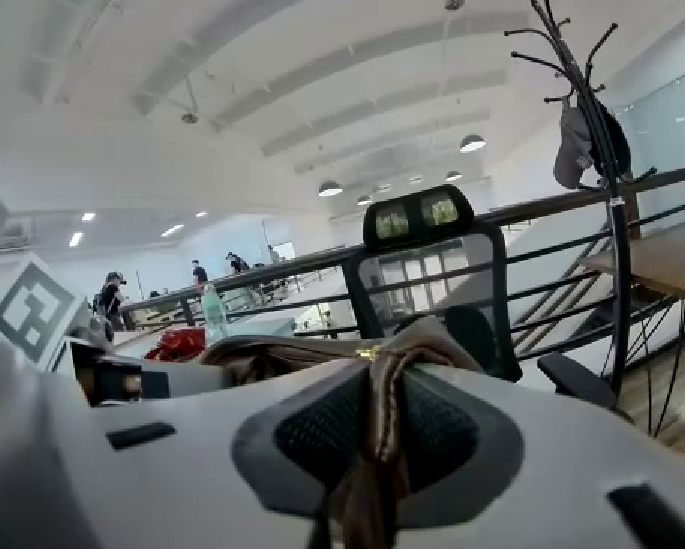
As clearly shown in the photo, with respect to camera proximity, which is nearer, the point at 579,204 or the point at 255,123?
the point at 579,204

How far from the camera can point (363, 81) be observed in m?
2.966

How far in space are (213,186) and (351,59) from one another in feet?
13.689

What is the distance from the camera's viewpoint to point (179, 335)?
0.876 metres

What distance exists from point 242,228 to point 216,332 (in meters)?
6.243

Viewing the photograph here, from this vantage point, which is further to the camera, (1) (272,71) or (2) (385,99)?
(2) (385,99)

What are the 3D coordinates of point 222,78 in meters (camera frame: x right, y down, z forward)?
(-1.795, -2.622, 2.357)

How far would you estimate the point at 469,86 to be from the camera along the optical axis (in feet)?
9.340

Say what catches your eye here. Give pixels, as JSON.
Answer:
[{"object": "bag", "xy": [275, 356]}]

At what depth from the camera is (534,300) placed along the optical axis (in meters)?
2.023

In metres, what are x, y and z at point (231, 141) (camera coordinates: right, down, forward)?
(-2.331, -2.591, 3.984)

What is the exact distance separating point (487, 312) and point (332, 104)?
4365 millimetres

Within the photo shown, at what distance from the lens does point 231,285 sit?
1372mm

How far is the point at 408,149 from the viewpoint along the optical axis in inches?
179.69

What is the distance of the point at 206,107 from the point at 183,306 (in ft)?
10.565

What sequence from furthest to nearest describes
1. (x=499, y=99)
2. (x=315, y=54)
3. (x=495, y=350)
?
(x=499, y=99) > (x=315, y=54) > (x=495, y=350)

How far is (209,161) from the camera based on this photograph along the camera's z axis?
13.784 feet

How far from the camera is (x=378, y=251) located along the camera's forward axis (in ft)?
2.410
